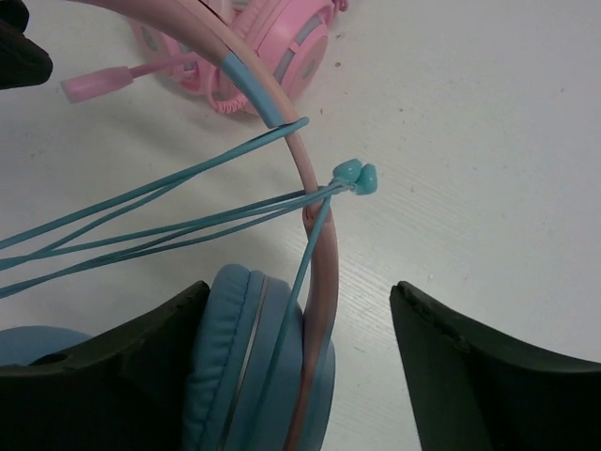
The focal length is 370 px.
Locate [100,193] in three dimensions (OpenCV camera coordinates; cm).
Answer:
(-16.9, -2.9, 30.3)

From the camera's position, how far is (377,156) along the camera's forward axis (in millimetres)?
328

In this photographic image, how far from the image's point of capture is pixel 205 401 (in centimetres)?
10.7

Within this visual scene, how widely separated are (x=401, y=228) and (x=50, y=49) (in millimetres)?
335

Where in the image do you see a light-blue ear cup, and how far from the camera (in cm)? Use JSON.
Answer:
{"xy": [249, 362], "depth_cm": 11.3}

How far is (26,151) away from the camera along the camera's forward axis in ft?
0.981

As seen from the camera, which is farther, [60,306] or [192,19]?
[60,306]

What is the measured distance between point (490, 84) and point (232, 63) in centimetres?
33.1

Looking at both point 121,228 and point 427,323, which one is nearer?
point 427,323

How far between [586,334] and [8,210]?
514 millimetres

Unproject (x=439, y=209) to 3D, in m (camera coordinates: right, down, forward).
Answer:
(0.121, -0.017, 0.331)

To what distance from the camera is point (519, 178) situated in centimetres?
34.1

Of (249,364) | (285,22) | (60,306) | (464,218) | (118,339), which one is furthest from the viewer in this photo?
(464,218)

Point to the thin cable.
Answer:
[171, 230]

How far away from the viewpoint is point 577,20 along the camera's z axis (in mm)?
358

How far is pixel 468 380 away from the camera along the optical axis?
0.078 metres

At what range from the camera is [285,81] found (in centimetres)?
25.1

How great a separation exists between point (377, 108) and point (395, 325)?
0.795 ft

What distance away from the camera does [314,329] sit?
0.126 meters
